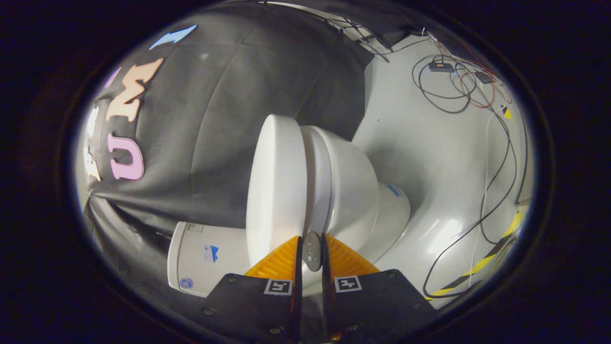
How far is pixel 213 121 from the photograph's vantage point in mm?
519

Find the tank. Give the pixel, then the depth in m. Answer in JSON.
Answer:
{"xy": [205, 260], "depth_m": 0.331}

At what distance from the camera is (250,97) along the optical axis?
20.09 inches

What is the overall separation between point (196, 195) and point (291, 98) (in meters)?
0.745

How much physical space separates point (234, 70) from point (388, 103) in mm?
647

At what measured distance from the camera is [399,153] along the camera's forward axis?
448 millimetres

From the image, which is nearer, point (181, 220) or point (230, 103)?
point (230, 103)

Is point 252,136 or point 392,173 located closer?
point 392,173

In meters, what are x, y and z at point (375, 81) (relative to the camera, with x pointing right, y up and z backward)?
(0.347, 0.583, -0.623)

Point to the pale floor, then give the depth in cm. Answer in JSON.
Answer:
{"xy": [429, 167], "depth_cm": 32.5}

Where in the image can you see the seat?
[317, 181]

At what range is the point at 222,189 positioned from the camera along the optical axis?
0.733 m

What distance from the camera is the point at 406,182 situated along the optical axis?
39.1 centimetres

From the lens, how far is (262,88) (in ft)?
1.646

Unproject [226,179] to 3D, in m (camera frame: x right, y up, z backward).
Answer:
(-0.415, -0.010, -0.709)

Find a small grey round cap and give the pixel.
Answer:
(312, 250)

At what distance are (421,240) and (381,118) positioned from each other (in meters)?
0.534

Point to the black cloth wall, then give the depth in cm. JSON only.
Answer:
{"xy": [214, 119], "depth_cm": 51.8}

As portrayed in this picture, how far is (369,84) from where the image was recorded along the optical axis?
0.658 meters

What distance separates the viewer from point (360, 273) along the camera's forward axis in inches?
2.99

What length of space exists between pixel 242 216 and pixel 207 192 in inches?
11.21

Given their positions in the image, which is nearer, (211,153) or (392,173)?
(392,173)
